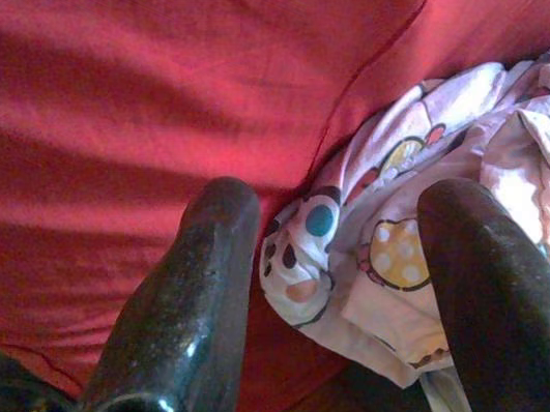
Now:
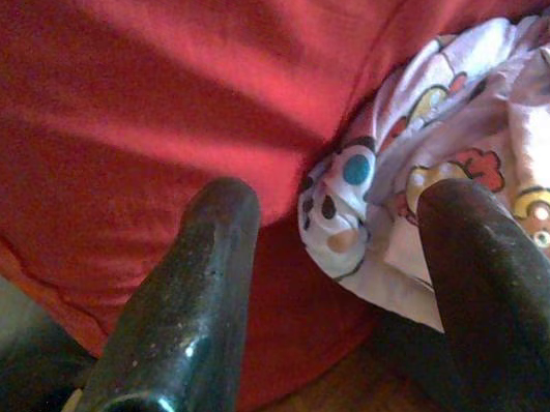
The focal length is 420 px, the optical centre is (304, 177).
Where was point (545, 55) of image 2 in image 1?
[521, 116]
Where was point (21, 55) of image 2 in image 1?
out of view
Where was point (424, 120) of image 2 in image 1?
[398, 170]
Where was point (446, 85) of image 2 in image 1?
[423, 136]
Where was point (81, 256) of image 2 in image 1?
[12, 307]
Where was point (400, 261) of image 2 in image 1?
[358, 318]
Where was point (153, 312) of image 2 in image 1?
on the gripper
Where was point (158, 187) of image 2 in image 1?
[87, 251]
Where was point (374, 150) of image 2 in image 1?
[339, 202]
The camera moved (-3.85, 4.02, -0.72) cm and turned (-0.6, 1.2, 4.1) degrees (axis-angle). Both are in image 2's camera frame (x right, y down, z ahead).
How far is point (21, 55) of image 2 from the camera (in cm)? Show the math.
In image 1: out of view, so can't triangulate
Depth ≈ 13.3 cm
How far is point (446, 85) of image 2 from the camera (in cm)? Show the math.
In image 1: (423, 136)
Lens distortion: small
Corrected for the turn = (423, 136) rotated by (0.6, -1.2, -4.1) degrees = (410, 124)
Disparity in y = 124 − 85 = 39 px
Pixels from centre = 124 − 177 = -53 px
Depth = (focal length × move down − pixels from centre × move ahead) / disparity = (420 × 4.02 − (-53) × (-0.72)) / 39 = (1688.4 − 38.16) / 39 = 1650.24 / 39 = 42.3 cm
